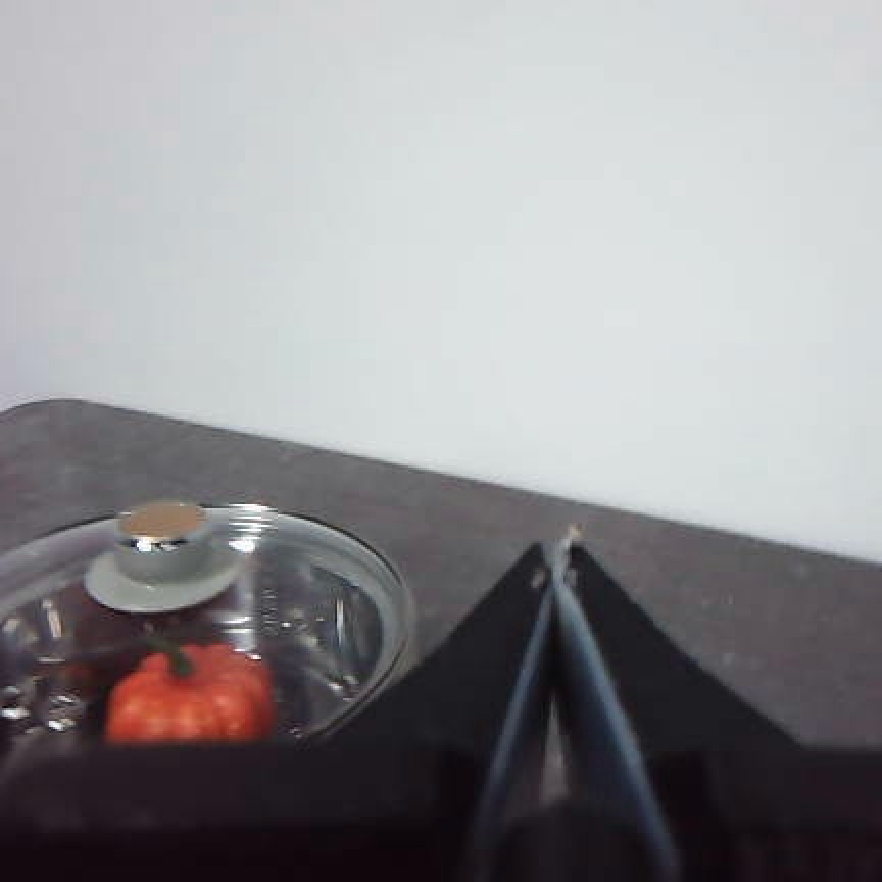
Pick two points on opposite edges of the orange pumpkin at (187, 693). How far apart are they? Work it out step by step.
Real span ≈ 7.9 cm
Edges: (110, 695), (273, 691)
Apparent span = √((273 - 110)² + (695 - 691)²) = 163 px
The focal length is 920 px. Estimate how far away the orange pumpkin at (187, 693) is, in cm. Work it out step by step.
Distance from the camera = focal length × real span / apparent span = 920 × 7.9 / 163 = 44.6 cm
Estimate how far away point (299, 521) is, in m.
0.550
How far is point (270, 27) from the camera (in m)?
0.860
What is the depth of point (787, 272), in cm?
77.4
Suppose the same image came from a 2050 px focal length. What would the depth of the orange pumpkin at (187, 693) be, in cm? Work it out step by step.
Distance from the camera = focal length × real span / apparent span = 2050 × 7.9 / 163 = 99.4 cm
